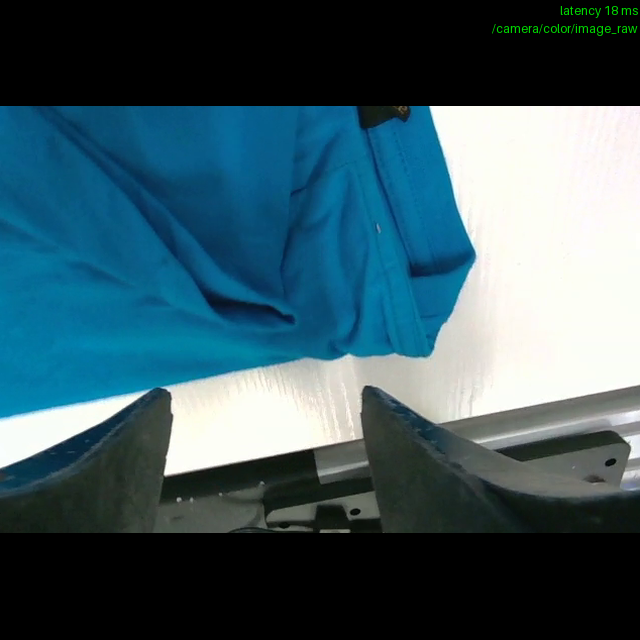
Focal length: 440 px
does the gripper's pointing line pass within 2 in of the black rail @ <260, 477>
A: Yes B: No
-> B
